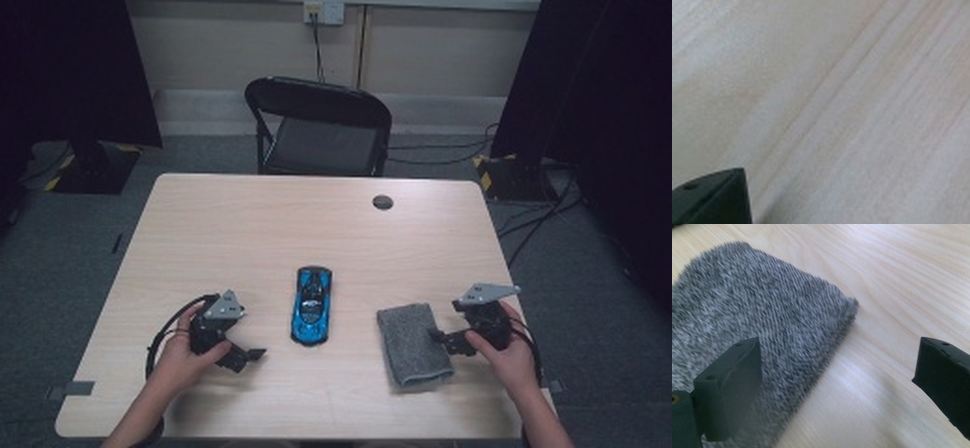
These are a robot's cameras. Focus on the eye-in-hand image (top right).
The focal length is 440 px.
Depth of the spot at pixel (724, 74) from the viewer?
13.2 cm
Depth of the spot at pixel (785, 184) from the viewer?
11.0 cm
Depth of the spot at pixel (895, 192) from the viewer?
10.3 cm
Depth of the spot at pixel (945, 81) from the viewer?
11.7 cm
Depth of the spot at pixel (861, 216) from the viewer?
10.2 cm
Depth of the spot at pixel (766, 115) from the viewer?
12.2 cm
